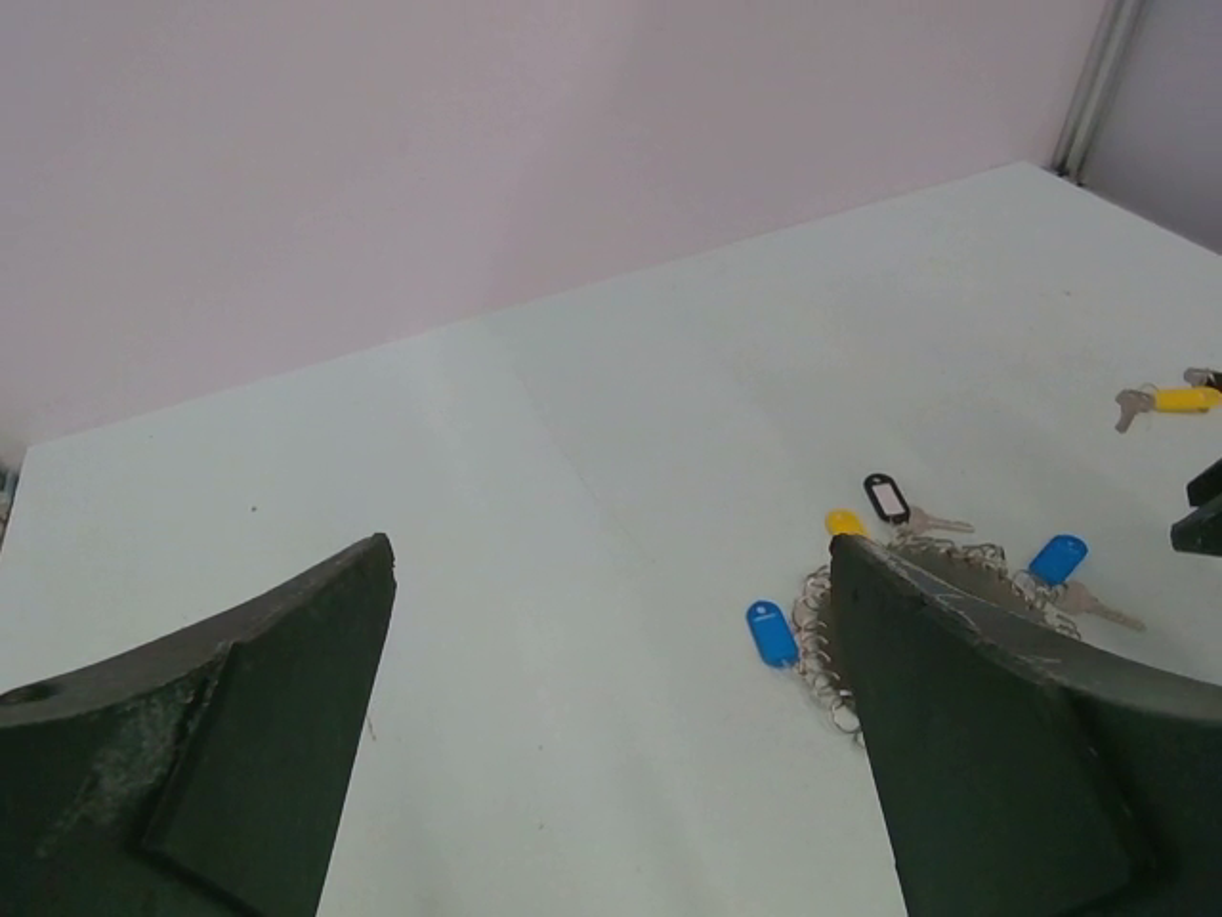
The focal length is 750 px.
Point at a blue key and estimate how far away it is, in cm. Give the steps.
Location: (766, 619)
Edges: (758, 603), (785, 666)
Size in the image = sqrt((785 - 758)**2 + (666 - 603)**2) = 69 px
Real size ~ 4.4 cm
Depth = focal length * real size / size in the image = 750 * 4.4 / 69 = 47.8 cm
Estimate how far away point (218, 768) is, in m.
0.084
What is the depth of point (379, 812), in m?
0.407
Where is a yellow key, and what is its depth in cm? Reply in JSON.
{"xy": [1169, 400], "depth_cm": 57.8}
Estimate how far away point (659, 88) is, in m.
0.666
